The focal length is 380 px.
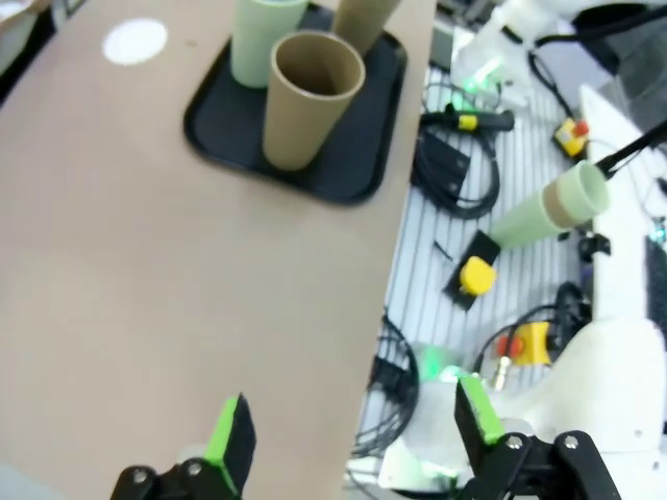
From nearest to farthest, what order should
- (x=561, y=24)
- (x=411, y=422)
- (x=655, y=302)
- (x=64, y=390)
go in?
(x=64, y=390)
(x=411, y=422)
(x=655, y=302)
(x=561, y=24)

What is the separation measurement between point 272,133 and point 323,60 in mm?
95

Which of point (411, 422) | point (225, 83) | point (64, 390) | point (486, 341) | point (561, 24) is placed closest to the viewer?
point (64, 390)

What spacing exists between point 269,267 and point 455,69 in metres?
0.69

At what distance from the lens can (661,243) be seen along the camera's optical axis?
79.0 centimetres

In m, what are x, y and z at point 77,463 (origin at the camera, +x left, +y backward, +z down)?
(0.280, -0.303, 0.225)

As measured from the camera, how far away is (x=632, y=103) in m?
2.42

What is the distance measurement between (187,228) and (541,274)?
0.67 metres

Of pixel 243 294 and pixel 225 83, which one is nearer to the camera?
pixel 243 294

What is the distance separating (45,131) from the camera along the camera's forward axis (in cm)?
37.5

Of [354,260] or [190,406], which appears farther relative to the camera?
[354,260]

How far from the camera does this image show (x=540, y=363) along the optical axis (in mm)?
570

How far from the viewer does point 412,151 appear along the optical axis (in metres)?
0.51

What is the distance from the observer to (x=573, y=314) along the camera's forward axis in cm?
69.5

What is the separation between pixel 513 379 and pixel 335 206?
0.42m

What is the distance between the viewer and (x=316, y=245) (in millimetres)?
442

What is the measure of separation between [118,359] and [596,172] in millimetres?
702

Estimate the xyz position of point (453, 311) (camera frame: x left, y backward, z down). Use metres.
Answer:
(-0.207, -0.624, 0.094)

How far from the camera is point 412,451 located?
20.30 inches

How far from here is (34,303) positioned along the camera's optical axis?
1.084ft

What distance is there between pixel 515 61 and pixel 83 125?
850mm

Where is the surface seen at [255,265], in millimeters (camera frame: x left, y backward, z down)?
(86, -417, 9)

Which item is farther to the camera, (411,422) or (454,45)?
(454,45)
